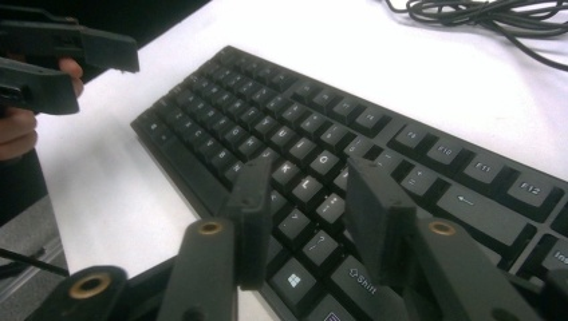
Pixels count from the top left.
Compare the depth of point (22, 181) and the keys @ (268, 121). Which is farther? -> Point (22, 181) is further away.
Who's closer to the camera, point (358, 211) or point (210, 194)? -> Point (358, 211) is in front.
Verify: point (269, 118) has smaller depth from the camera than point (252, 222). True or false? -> false
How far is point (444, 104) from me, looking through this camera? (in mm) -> About 194mm from the camera.
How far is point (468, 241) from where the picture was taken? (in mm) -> Roughly 64mm from the viewpoint.
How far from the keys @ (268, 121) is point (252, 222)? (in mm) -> 138mm
